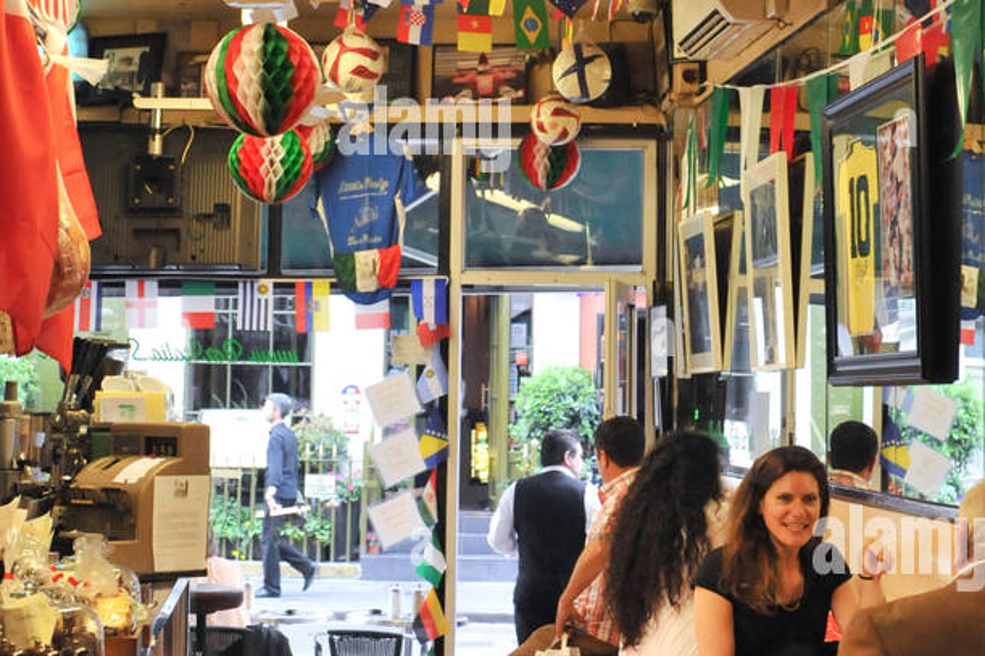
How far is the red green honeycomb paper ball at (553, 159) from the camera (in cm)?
808.6
